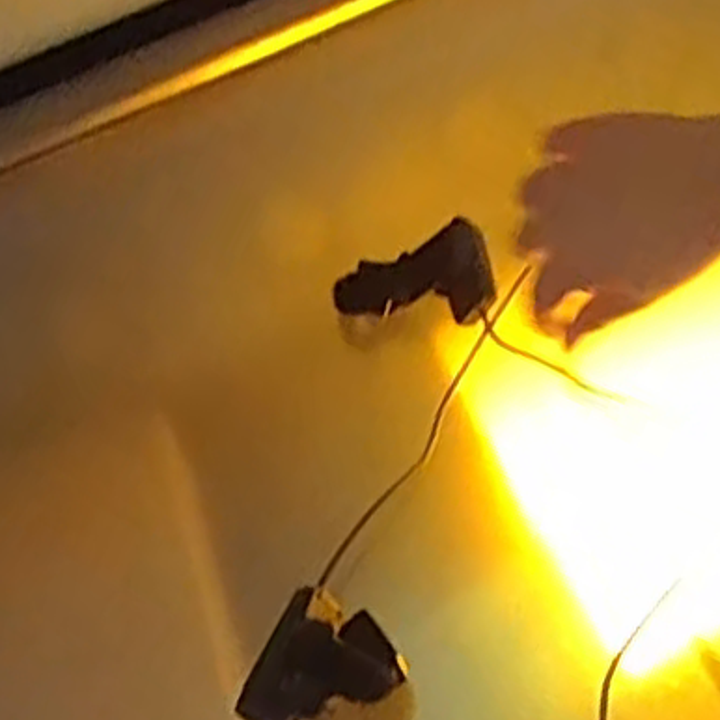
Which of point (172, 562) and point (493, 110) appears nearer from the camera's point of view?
point (172, 562)

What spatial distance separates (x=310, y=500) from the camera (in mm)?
926

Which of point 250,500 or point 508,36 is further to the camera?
point 508,36

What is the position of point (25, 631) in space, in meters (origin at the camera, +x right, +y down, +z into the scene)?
(-0.261, 0.212, 0.862)

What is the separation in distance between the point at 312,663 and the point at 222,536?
41.2 centimetres

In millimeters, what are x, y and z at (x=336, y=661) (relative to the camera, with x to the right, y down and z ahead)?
(-11, 141, 508)

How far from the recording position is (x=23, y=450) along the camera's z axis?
892 millimetres

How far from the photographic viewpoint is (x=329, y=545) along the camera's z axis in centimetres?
90.9

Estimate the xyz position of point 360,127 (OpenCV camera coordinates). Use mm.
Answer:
(1, -205, 970)

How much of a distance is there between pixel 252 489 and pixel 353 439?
0.096 metres

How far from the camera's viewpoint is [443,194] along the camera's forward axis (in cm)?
100.8

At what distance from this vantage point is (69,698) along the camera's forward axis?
2.814 ft

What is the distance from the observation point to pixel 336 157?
0.959 metres

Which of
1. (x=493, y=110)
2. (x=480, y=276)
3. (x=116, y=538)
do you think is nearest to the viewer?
(x=480, y=276)

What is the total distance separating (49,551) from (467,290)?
1.381ft

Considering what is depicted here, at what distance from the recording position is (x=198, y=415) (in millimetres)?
927

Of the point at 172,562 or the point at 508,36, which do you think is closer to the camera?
the point at 172,562

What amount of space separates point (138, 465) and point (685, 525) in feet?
1.618

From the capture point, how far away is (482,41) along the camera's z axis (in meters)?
1.009

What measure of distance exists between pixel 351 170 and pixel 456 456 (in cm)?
26.9

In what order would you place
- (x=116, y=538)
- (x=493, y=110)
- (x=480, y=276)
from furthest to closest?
1. (x=493, y=110)
2. (x=116, y=538)
3. (x=480, y=276)

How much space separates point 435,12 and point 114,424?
462 millimetres

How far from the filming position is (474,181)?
40.57 inches
